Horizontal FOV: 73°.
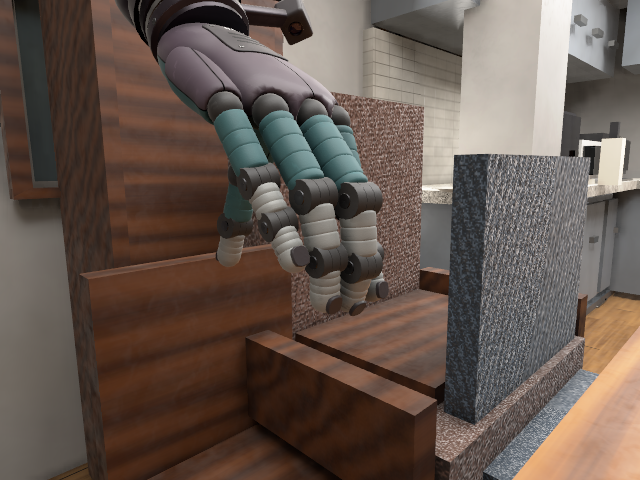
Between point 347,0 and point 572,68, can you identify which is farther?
point 572,68

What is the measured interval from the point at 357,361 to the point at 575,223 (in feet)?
2.042

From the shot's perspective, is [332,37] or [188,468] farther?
[332,37]

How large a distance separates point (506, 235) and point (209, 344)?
23.47 inches

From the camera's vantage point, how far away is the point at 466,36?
6.951ft

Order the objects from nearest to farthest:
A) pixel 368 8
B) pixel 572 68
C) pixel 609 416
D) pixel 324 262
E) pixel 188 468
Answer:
pixel 324 262 < pixel 609 416 < pixel 188 468 < pixel 368 8 < pixel 572 68

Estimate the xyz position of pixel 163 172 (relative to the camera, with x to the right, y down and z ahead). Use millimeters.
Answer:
(-404, -174, 1127)

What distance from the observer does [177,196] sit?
1160mm

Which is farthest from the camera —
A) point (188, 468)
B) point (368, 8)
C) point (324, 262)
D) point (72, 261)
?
point (368, 8)

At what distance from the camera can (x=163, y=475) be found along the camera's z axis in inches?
31.87

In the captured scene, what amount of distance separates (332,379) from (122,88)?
0.826 meters

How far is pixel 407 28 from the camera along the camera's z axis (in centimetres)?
238.3

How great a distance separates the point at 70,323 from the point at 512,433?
1.370 meters

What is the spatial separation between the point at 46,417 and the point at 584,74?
4278 millimetres

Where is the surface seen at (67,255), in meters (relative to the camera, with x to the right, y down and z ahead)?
(-0.787, 0.048, 1.359)

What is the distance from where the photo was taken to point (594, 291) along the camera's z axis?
316.1 centimetres

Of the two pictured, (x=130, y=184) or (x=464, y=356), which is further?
(x=130, y=184)

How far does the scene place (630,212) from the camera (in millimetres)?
3315

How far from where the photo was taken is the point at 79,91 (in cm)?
109.5

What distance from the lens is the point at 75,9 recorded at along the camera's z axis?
104.5 cm

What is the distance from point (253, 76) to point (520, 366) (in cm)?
89.2

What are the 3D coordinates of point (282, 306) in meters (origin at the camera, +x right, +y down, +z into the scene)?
(-0.085, 0.150, 0.983)

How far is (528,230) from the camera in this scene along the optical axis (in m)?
0.846
